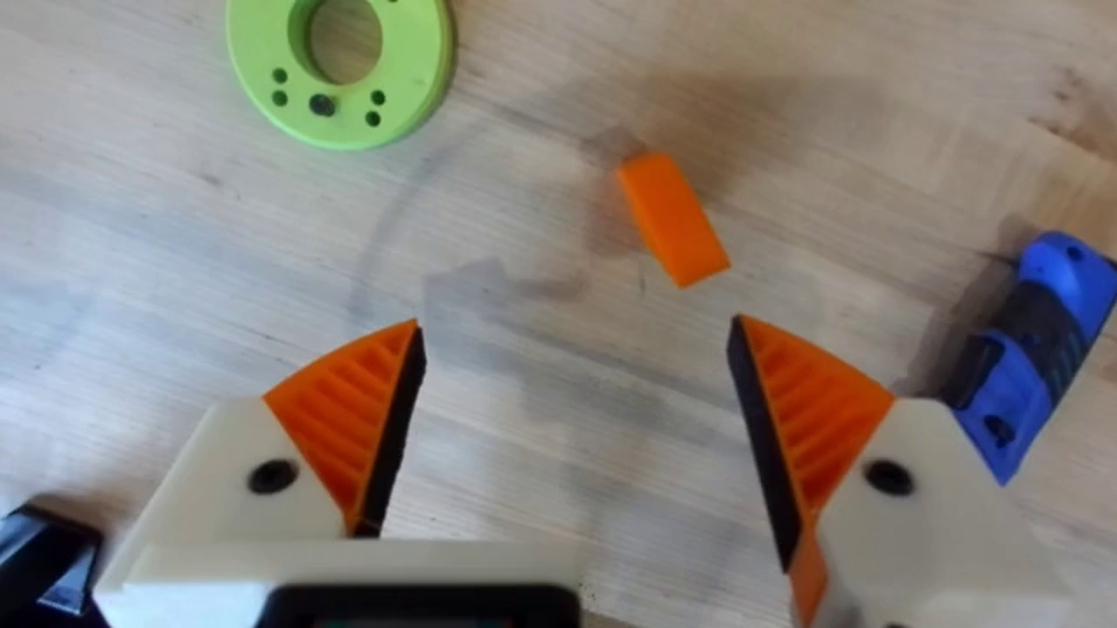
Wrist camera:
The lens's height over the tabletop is 29.7 cm.
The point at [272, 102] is 1.9 cm above the tabletop.
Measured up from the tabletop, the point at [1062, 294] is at 3.1 cm.
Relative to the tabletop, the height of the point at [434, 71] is 1.9 cm.
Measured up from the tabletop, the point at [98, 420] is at 0.0 cm.
